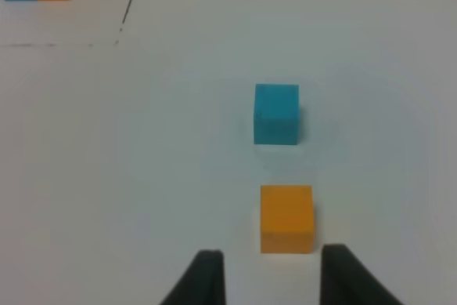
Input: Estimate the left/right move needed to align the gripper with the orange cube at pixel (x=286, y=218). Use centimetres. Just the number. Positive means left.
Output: -2.9
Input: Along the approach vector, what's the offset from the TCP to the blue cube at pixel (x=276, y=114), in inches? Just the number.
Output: 11.4
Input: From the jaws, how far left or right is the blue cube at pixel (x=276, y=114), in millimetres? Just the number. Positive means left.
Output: -27
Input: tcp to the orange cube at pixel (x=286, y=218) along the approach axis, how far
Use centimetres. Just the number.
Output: 20.4
